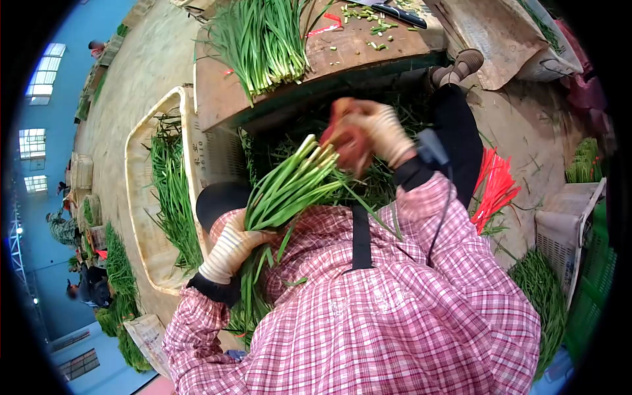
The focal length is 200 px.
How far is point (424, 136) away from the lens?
0.931 feet

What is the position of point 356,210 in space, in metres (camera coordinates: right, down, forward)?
(0.089, 0.017, 0.421)

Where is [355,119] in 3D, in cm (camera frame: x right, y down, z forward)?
(7.2, -14.9, 33.6)

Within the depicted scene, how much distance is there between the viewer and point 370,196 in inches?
23.40

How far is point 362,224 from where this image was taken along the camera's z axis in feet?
1.252

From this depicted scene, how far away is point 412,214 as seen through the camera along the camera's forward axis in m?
0.312

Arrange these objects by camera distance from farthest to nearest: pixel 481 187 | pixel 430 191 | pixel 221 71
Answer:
1. pixel 481 187
2. pixel 221 71
3. pixel 430 191

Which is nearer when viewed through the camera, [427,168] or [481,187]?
[427,168]

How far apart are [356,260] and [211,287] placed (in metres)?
0.243

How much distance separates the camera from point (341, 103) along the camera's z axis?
0.341 meters

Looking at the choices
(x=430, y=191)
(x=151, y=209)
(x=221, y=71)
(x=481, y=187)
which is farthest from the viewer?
(x=151, y=209)

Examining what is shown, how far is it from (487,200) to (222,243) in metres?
0.871

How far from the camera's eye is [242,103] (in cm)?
36.3

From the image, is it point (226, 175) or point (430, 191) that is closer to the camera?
point (430, 191)

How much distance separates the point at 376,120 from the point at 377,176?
0.247 m

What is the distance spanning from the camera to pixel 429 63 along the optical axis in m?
0.391

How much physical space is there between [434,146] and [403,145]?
5.4 centimetres

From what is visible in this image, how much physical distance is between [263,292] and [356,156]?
13.43 inches

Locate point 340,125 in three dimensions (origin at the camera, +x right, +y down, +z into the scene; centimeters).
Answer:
(4.8, -14.2, 35.3)

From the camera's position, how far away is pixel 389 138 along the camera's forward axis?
30.4 cm

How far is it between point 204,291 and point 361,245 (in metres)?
0.279

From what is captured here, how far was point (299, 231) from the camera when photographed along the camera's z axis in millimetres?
432
